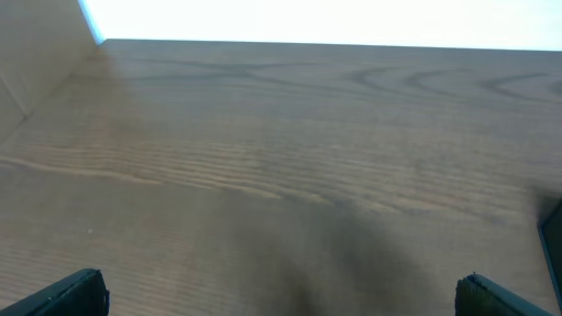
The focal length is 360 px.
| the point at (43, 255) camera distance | 40.3 centimetres |
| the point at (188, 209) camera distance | 42.7 centimetres |
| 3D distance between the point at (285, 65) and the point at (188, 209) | 31.1 centimetres |
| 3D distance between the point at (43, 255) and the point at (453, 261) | 44.6 centimetres |
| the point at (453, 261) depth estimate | 35.3 centimetres |
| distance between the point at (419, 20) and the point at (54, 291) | 61.7 centimetres |
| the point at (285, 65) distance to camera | 61.3 centimetres |
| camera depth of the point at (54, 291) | 7.7 centimetres |
